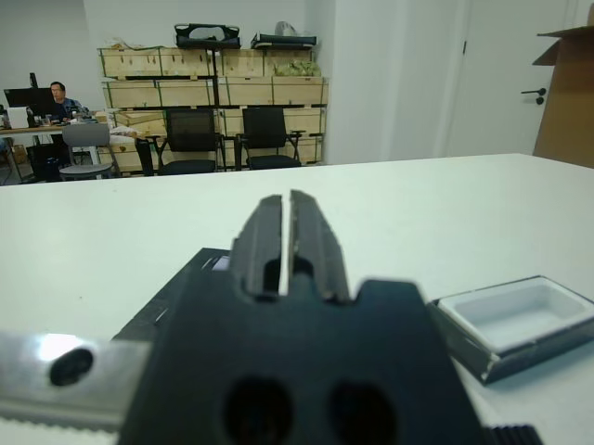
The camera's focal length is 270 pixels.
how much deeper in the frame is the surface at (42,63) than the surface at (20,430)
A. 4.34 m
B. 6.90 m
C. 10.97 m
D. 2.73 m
D.
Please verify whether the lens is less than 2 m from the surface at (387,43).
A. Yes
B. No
B.
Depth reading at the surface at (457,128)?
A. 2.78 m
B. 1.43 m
A.
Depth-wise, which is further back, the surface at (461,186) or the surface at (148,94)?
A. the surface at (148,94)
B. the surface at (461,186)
A.
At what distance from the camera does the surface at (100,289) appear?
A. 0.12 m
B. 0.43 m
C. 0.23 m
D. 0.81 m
C.
